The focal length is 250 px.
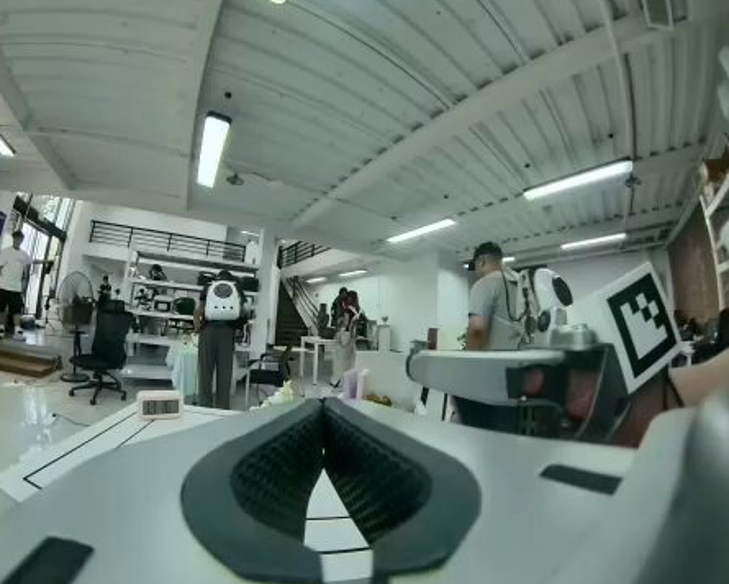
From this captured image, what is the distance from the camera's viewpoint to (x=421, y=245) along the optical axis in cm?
489.1

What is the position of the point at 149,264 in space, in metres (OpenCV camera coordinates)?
(-3.025, -0.377, 2.703)

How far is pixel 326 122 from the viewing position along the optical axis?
203.0 centimetres

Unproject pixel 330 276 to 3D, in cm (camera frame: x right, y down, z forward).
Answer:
(-72.1, -33.0, 515.7)

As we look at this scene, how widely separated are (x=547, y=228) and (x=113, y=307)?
22.361ft

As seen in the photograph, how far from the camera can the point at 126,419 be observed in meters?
0.459

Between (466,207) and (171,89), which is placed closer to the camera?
(171,89)

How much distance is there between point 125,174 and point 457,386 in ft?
13.413

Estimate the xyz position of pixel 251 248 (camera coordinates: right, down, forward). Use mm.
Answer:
(-2156, -841, 4364)

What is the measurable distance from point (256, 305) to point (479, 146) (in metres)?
3.705

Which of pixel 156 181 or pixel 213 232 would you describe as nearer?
pixel 156 181

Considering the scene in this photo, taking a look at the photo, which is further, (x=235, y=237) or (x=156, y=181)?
(x=235, y=237)

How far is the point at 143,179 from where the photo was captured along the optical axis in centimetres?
235.4

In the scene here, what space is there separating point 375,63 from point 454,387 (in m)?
2.157

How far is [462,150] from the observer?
2420 millimetres

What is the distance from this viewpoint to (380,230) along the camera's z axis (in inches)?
179.01

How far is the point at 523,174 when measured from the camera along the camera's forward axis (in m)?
2.768

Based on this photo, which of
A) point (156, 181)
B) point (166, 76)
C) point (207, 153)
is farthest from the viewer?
point (156, 181)

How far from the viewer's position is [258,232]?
396.1 centimetres

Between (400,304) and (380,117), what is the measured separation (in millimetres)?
3439

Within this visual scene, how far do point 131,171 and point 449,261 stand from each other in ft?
18.502

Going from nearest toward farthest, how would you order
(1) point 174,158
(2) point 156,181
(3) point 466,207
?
(1) point 174,158
(2) point 156,181
(3) point 466,207

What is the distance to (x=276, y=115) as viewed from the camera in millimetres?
1872
